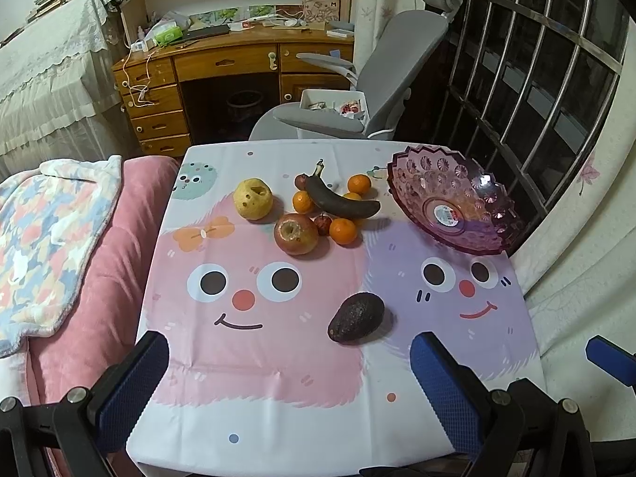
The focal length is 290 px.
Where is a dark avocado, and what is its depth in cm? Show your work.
Location: (355, 318)
Edge pixels: (341, 343), (374, 294)
Size in the image = √((374 - 341)² + (343 - 294)²) = 59 px
True size ≈ 7.7 cm
Distance from the camera = focal length × true size / size in the image = 290 × 7.7 / 59 = 37.8 cm
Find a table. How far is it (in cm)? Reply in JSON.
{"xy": [334, 426], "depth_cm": 31.6}
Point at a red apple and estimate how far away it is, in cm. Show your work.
Location: (295, 233)
Edge pixels: (273, 234), (318, 234)
Size in the image = 318 - 273 = 45 px
True size ≈ 6.8 cm
Distance from the camera = focal length × true size / size in the image = 290 × 6.8 / 45 = 43.8 cm
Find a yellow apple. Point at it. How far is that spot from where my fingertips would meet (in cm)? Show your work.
Where the fingertips would meet: at (286, 328), depth ≈ 13.1 cm
Yellow apple: at (254, 198), depth ≈ 46.1 cm
Ahead = object depth - fingertip depth = 46.1 - 13.1 = 33.0 cm
Right of the fingertips ≈ -5.2 cm
Down from the fingertips ≈ -12.2 cm
Total distance = √(ahead² + right² + down²) = √(33.0² + (-5.2)² + (-12.2)²) = 35.6 cm
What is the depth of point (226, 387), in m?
0.35
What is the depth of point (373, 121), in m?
0.72
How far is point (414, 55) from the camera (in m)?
0.54
